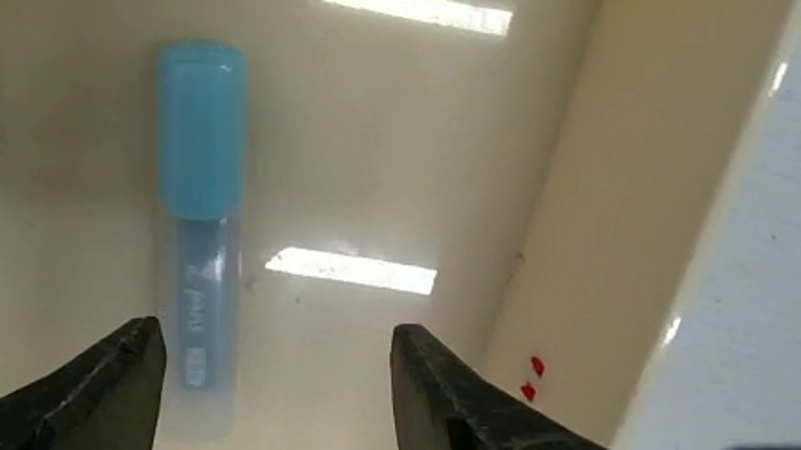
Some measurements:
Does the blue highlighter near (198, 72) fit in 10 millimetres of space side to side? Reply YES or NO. NO
